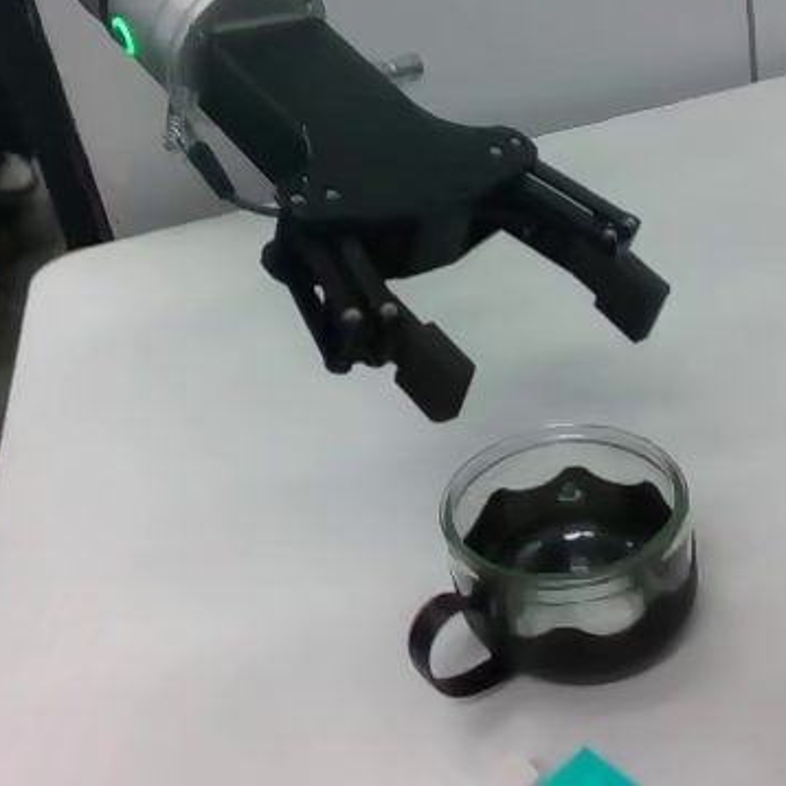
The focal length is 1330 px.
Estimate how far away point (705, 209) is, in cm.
62.9
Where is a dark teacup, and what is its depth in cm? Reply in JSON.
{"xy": [565, 523], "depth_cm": 42.3}
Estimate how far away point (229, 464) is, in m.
0.526
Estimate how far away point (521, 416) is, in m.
0.514
